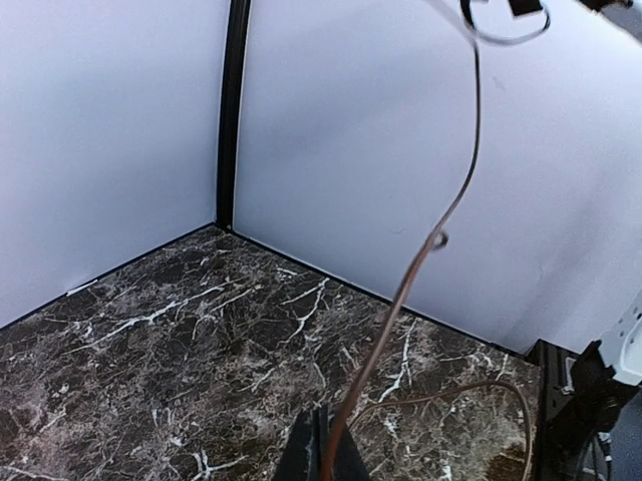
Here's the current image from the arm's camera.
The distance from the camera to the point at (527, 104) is 0.413 m.
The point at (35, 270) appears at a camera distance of 0.426 m.
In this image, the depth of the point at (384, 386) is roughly 0.416 m.
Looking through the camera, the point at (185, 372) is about 0.394 m away.
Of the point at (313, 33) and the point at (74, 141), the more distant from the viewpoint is the point at (313, 33).
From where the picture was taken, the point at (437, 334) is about 0.517 m away.
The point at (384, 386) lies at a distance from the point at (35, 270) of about 0.556 m.
